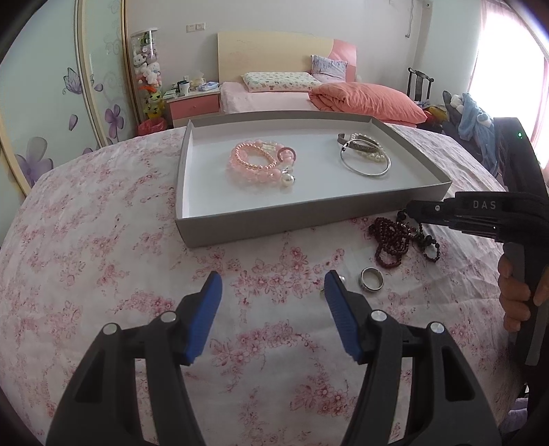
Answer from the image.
Which is farther out, the cloth-covered round table near [102, 257] or the bed near [309, 91]? Use a full sentence. Of the cloth-covered round table near [102, 257] and the bed near [309, 91], the one farther from the camera is the bed.
If you measured straight from the spot at [380, 218] to the grey tray near [309, 219] with a ruler, what would you get? Use a full sentence. The spot at [380, 218] and the grey tray near [309, 219] are 3.1 inches apart.
Find out if the nightstand near [193, 103] is farther than 38 inches from the camera yep
What's the camera depth reading for the spot at [203, 101]? Use a full sentence. From where the picture was taken, the spot at [203, 101] is about 59.6 inches away.
How far apart are the nightstand near [193, 103] and the spot at [181, 319] in real space, point to point? Use a full sentence. From the nightstand near [193, 103] to the spot at [181, 319] it is 74.4 inches.
How far apart are the spot at [312, 275] and the cloth-covered round table near [102, 257] in real space, point to point? Use a full sentence. The distance of the spot at [312, 275] from the cloth-covered round table near [102, 257] is about 7.5 inches.
